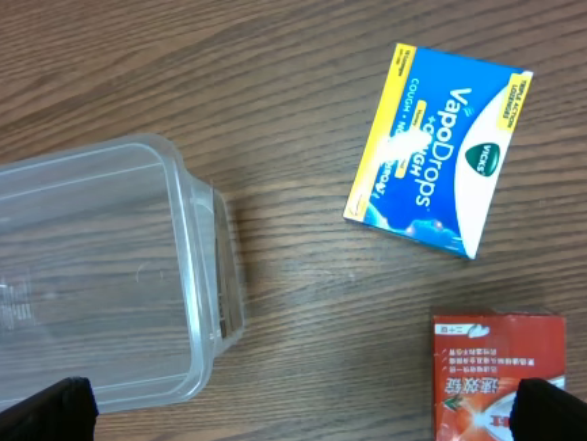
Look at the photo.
From the image, the width of the blue lozenge box seen at (453, 99) is estimated at 7.9 cm.
Looking through the camera, the container seen at (71, 242) is about 33.5 cm away.
Looking through the camera, the blue lozenge box seen at (453, 99) is about 25.9 cm away.
